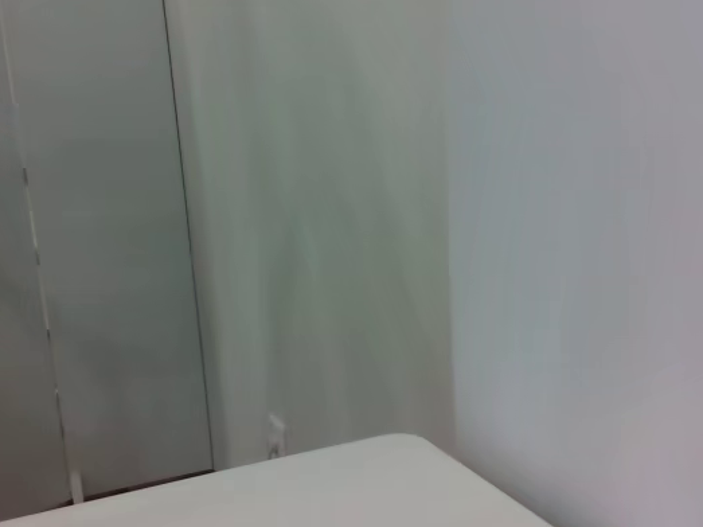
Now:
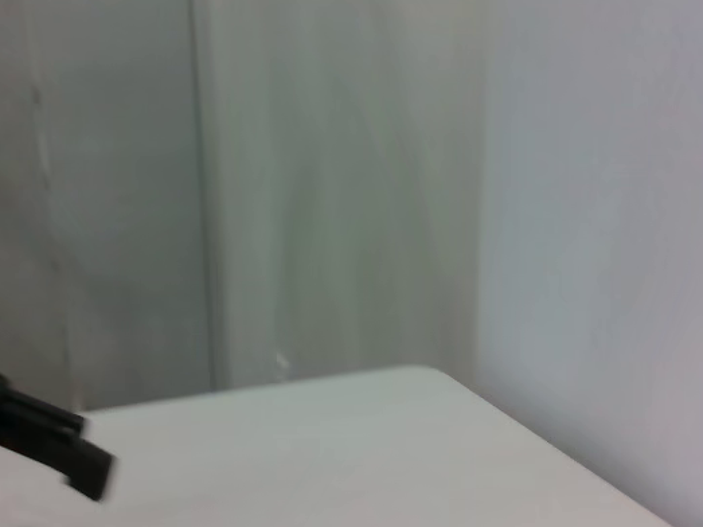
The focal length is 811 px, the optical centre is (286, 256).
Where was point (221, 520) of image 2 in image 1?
out of view
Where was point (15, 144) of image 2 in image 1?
[3, 220]
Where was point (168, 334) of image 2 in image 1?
[163, 399]
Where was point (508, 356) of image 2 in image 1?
[487, 418]
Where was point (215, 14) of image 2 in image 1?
[193, 85]
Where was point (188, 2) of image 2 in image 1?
[168, 73]
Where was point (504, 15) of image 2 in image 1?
[458, 87]
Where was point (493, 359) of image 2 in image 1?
[474, 420]
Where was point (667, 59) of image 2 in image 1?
[609, 130]
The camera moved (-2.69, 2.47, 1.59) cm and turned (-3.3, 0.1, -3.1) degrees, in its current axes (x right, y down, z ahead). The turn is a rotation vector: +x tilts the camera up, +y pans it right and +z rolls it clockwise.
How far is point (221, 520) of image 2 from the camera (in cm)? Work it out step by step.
Match in image 1: out of view, so can't triangulate
Estimated depth ~ 59.3 cm
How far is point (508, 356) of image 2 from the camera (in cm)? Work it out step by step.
Match in image 1: (487, 418)
Lens distortion: small
With the camera's turn undone = (487, 418) rotated by (3.3, -0.1, 3.1) degrees = (476, 380)
Disparity in x = 476 - 508 = -32 px
Pixels from centre = 476 - 286 = 190 px
Depth = (focal length * move right - pixels from centre * move ahead) / disparity = (811 * (-2.69) - 190 * 1.59) / (-32) = (-2181.59 - 302.1) / (-32) = -2483.69 / (-32) = 77.6 cm
